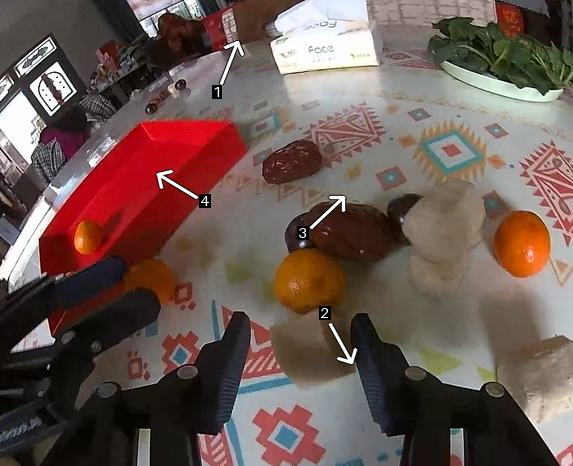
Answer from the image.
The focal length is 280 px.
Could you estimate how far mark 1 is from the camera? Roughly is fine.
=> Looks like 0.82 metres.
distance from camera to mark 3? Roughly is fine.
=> It's 0.18 metres away.
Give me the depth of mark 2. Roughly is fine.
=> Maybe 0.10 metres.
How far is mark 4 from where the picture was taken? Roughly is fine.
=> Approximately 0.28 metres.
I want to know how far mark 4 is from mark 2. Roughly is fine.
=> About 0.28 metres.
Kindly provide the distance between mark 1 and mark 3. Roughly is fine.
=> My estimate is 0.96 metres.
